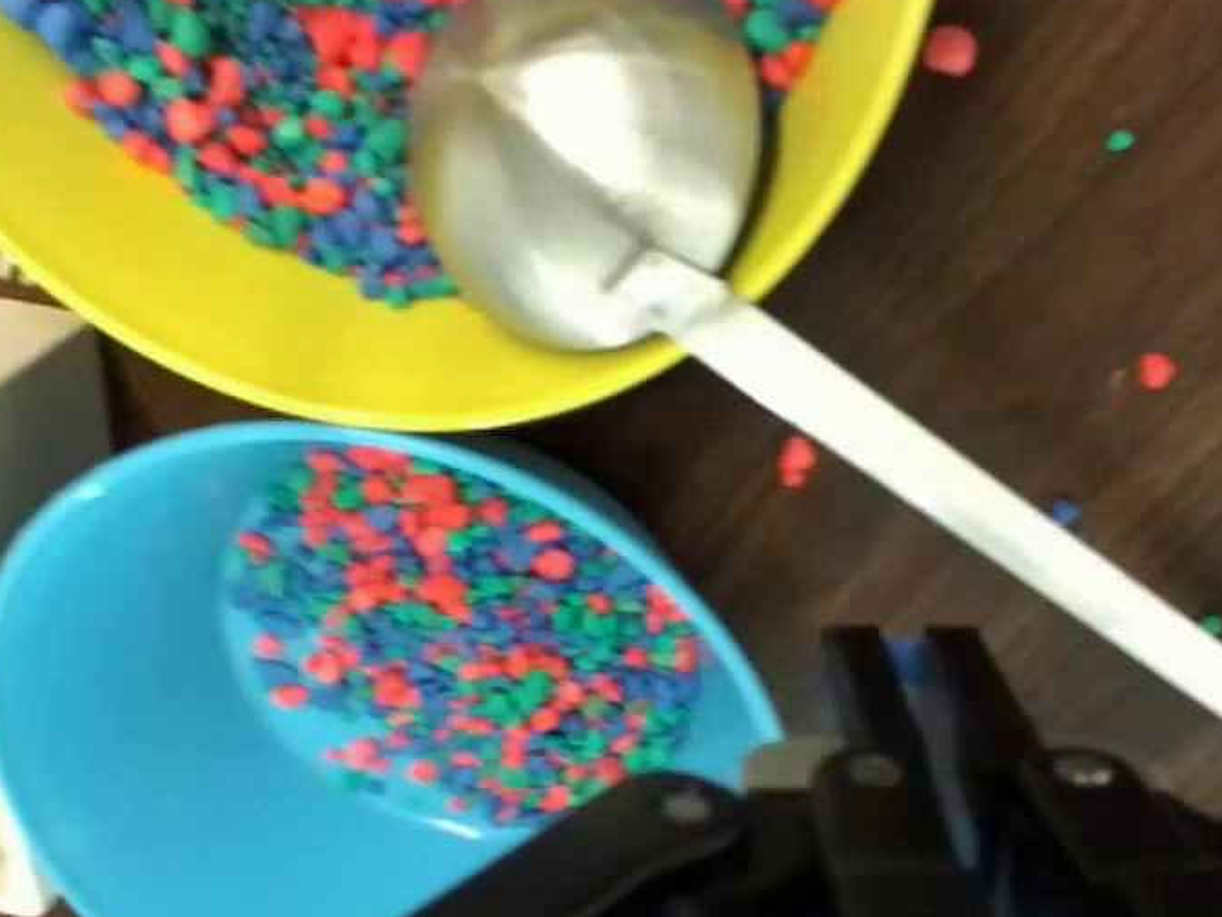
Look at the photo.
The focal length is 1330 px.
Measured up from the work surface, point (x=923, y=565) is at 0 millimetres.
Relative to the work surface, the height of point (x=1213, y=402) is 0 millimetres.
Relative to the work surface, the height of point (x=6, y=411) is 37 millimetres.
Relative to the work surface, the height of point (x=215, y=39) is 23 millimetres.
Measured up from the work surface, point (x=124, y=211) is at 46 millimetres.
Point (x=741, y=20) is 43 millimetres above the work surface.
